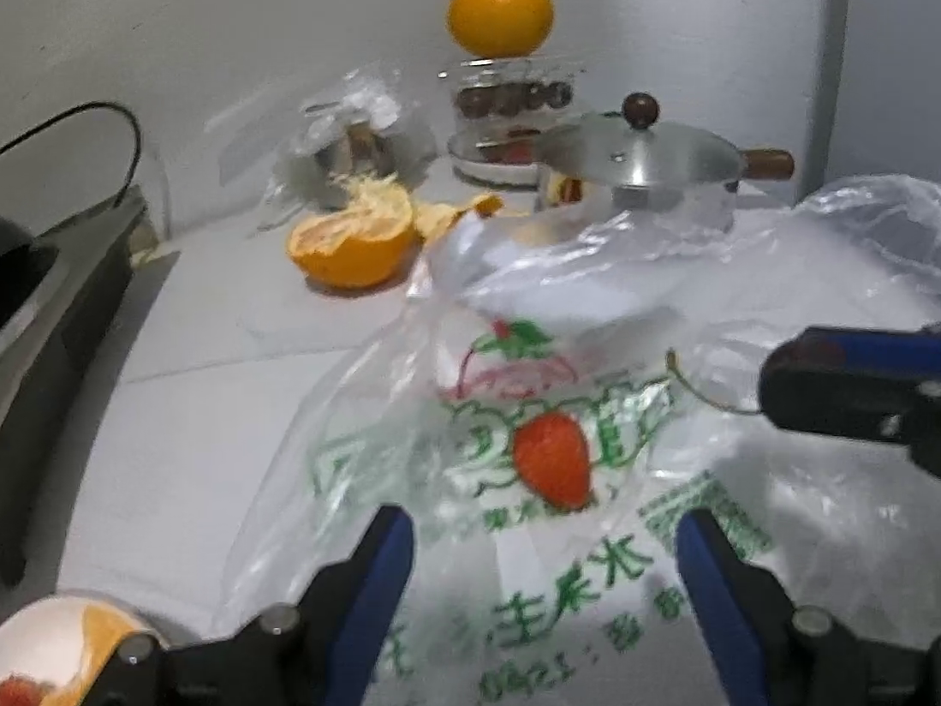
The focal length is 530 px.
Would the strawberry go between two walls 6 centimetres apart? Yes
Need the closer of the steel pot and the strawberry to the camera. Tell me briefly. It looks like the strawberry is nearer.
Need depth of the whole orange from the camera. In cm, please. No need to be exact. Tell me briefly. Roughly 36 centimetres.
